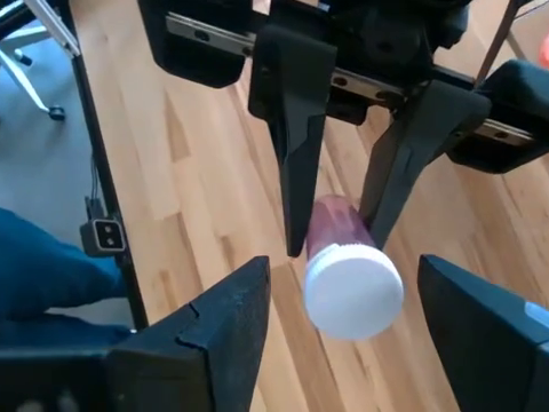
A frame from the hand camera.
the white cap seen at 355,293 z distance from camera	106 mm
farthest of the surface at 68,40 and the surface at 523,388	the surface at 68,40
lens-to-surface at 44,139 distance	1788 mm
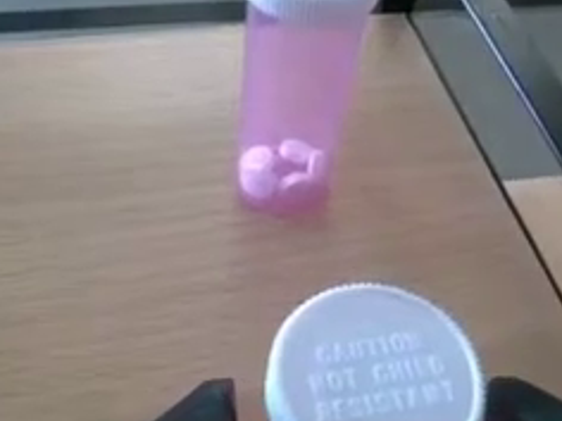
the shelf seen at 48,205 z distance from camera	182 mm
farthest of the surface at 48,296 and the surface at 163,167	the surface at 163,167
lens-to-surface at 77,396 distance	152 mm
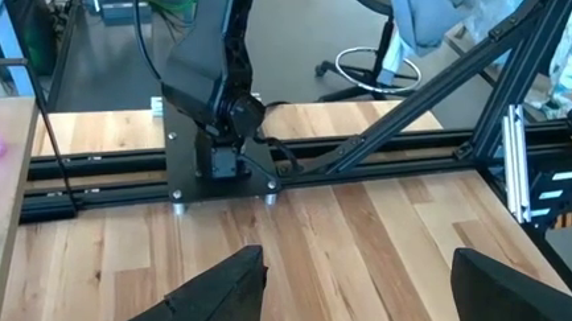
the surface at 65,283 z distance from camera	418 mm
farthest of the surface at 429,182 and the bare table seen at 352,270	the surface at 429,182
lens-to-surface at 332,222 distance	503 mm
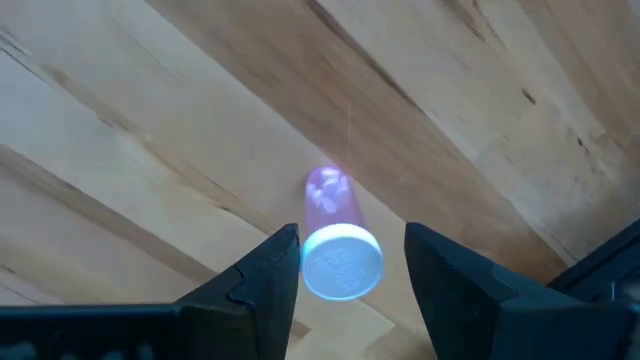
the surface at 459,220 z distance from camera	177 mm
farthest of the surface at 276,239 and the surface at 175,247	the surface at 175,247
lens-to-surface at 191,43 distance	128 mm
